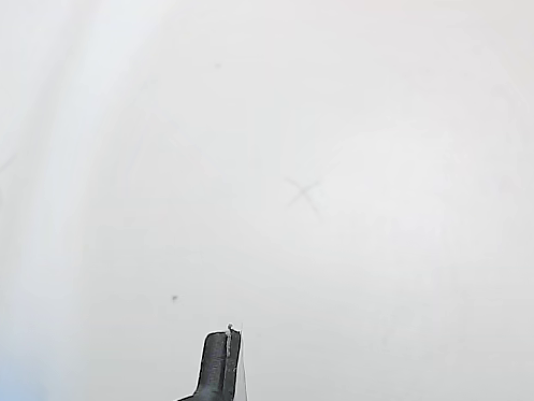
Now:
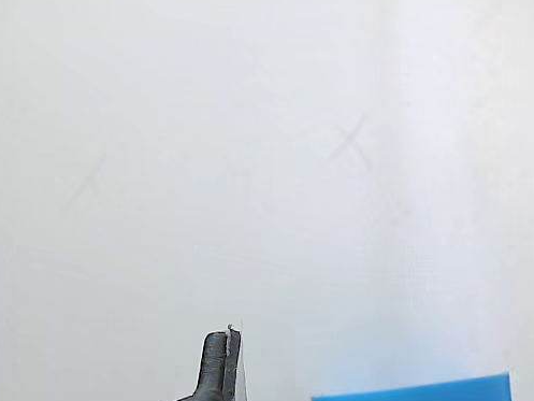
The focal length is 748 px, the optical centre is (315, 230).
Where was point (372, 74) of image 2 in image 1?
[49, 101]
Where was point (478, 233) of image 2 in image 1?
[102, 275]
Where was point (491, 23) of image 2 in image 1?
[192, 58]
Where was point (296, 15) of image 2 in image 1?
[6, 40]
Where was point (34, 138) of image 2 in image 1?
out of view
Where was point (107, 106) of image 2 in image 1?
out of view
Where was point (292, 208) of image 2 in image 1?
out of view
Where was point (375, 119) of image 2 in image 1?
[36, 146]
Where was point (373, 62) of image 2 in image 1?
[55, 90]
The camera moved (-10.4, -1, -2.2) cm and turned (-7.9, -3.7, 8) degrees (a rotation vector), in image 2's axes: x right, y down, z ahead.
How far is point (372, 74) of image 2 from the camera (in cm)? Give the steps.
Same point in image 1: (49, 101)
Lens distortion: too large to triangulate
Depth by eye: about 25.8 cm
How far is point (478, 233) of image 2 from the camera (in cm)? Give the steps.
Same point in image 1: (102, 275)
Lens distortion: too large to triangulate
Depth by eye: about 24.3 cm
